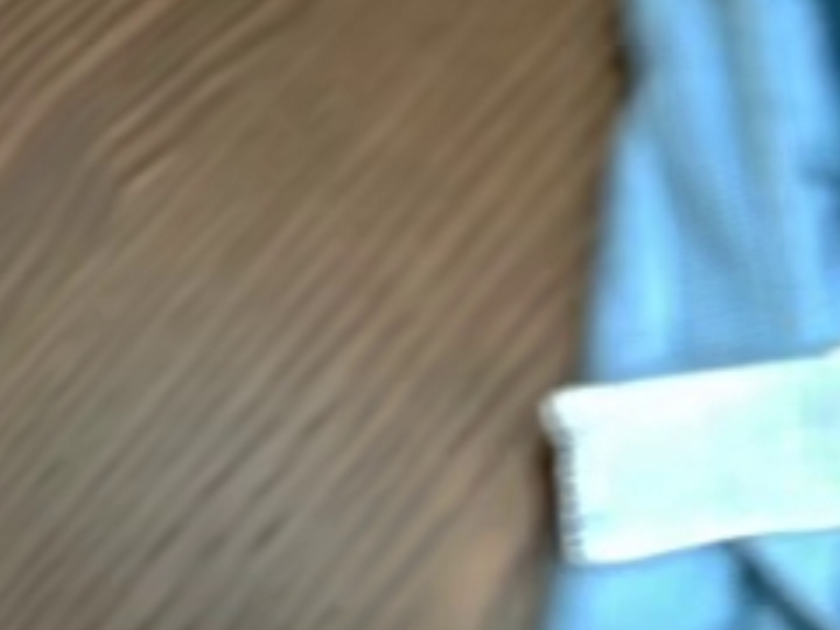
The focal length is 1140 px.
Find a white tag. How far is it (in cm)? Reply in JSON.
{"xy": [705, 456], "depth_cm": 17.1}
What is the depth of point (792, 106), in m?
0.20
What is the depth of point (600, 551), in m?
0.17
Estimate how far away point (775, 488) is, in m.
0.17
